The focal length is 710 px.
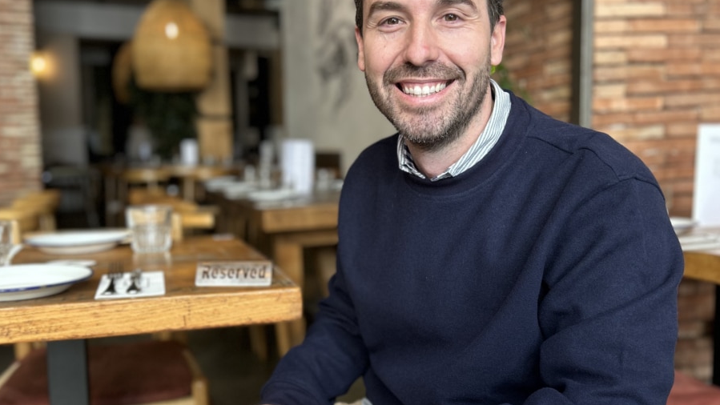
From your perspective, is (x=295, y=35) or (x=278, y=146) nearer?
(x=295, y=35)

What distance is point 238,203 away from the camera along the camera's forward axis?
10.9ft

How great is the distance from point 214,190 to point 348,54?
1.22m

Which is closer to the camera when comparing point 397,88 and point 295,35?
point 397,88

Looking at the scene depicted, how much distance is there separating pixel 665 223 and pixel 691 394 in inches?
34.5

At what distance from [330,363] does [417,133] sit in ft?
1.58

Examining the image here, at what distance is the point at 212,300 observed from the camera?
1.29 meters

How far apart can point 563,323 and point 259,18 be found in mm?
11657

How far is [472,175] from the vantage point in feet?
3.80

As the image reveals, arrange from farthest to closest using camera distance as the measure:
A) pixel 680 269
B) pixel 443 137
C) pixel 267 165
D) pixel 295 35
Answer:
pixel 295 35
pixel 267 165
pixel 443 137
pixel 680 269

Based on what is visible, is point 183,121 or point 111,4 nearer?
point 183,121

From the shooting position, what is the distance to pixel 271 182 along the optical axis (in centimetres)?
410

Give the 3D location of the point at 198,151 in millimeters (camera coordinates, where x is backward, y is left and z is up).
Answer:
(-7952, 1825, 574)

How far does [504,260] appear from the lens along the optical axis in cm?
109

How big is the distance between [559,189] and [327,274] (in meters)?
3.10

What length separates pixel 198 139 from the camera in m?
8.39

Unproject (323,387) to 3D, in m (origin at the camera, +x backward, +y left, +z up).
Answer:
(-1.34, 0.07, -0.35)

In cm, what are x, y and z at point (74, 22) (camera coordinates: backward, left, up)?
(-1079, 438, 277)

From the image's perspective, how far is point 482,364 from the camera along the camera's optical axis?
3.57 feet

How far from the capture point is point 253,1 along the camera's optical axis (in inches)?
465

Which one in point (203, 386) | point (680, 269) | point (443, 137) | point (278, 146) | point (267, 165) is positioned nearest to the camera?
point (680, 269)

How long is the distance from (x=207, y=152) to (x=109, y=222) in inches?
64.8

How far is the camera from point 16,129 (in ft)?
17.3
